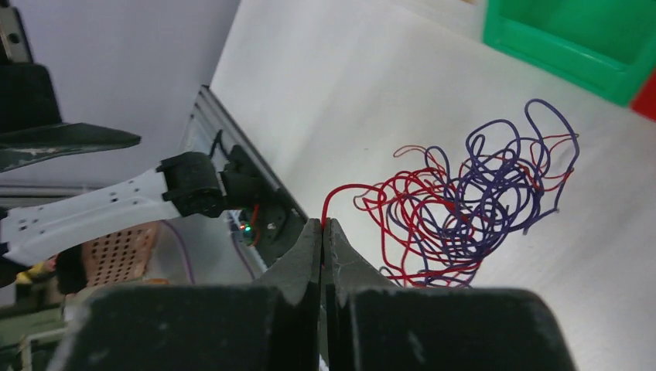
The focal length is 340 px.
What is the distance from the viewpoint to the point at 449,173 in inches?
13.38

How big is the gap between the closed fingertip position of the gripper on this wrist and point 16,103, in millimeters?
217

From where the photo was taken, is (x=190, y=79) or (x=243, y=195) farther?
(x=190, y=79)

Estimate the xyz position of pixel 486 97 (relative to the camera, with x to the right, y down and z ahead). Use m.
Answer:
(0.152, -0.085, 0.317)

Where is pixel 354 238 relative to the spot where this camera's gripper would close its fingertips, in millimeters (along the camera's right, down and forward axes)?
(38, 49, 275)

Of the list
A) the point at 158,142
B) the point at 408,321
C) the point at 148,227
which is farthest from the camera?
the point at 148,227

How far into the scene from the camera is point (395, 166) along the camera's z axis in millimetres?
384

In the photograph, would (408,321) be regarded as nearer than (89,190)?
Yes

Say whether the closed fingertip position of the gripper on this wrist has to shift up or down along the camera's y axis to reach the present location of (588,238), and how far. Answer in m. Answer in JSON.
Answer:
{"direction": "down", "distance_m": 0.024}

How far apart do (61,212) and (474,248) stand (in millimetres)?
491

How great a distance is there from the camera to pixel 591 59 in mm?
226

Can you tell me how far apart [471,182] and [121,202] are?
425mm

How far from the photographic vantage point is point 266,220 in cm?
54.0

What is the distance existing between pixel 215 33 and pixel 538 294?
700 mm

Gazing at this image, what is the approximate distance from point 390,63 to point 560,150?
0.203m

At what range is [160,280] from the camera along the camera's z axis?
2.643ft

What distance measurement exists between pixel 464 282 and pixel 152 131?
0.703 metres

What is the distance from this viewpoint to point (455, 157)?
0.336 m

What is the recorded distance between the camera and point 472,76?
32.6cm

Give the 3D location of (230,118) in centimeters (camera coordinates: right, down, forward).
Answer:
(-18.5, -13.1, 64.2)

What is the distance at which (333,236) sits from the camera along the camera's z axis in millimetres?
116

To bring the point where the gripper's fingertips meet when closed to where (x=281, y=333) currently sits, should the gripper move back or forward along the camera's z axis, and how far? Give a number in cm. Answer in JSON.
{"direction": "back", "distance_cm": 11.2}

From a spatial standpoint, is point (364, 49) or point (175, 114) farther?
point (175, 114)

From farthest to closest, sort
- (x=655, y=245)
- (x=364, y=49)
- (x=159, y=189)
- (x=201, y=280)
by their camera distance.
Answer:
(x=201, y=280) > (x=159, y=189) > (x=364, y=49) > (x=655, y=245)

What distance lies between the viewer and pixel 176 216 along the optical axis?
1.526 feet

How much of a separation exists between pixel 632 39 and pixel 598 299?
196 mm

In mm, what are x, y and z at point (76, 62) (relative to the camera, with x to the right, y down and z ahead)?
(-440, -218, 582)
